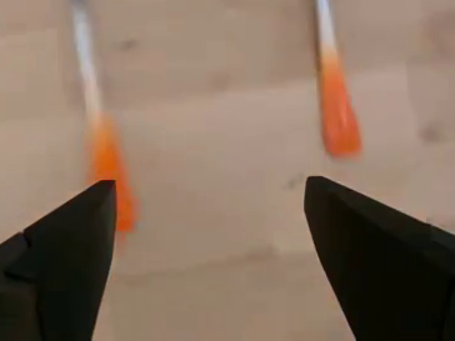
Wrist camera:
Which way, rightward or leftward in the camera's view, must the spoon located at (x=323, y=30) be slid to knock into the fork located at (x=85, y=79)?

Leftward.

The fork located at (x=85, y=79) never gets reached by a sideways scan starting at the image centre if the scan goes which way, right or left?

Right.

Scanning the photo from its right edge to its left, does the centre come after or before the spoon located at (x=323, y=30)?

After.

